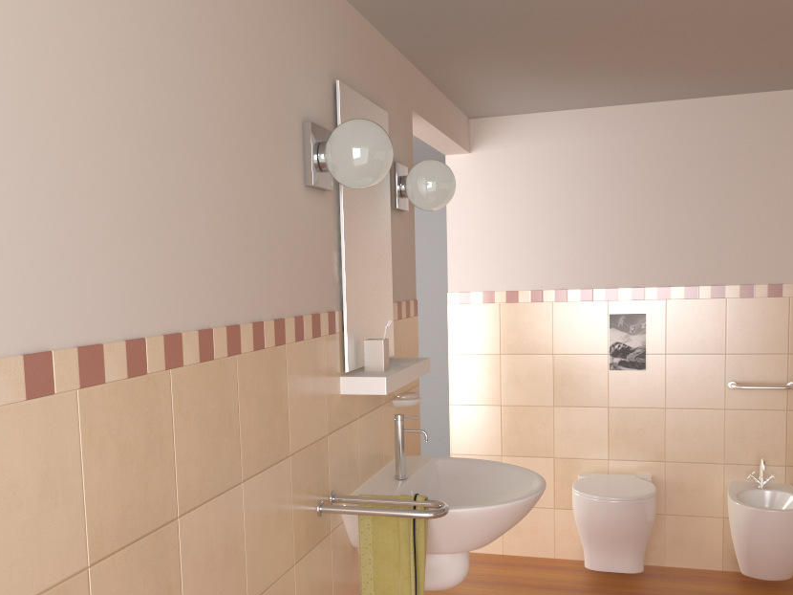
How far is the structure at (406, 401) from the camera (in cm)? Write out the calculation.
Opposite edges: (392, 402), (420, 399)
Real size ≈ 9.8 cm
Size in pixels = √((420 - 392)² + (402 - 399)²) = 28 px
Focal length ≈ 850 px
Distance from the camera = focal length · real size / size in pixels = 850 · 9.8 / 28 = 297.5 cm
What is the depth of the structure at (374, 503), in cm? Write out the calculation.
Opposite edges: (317, 503), (449, 508)
Real size ≈ 34.1 cm
Size in pixels = √((449 - 317)² + (508 - 503)²) = 132 px
Distance from the camera = focal length · real size / size in pixels = 850 · 34.1 / 132 = 219.6 cm
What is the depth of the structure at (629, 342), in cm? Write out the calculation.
Opposite edges: (626, 314), (627, 369)
Real size ≈ 27.3 cm
Size in pixels = √((627 - 626)² + (369 - 314)²) = 55 px
Distance from the camera = focal length · real size / size in pixels = 850 · 27.3 / 55 = 421.9 cm
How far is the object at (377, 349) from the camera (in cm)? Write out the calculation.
Opposite edges: (388, 320), (384, 371)
Real size ≈ 15.0 cm
Size in pixels = √((388 - 384)² + (371 - 320)²) = 51 px
Distance from the camera = focal length · real size / size in pixels = 850 · 15.0 / 51 = 250.0 cm
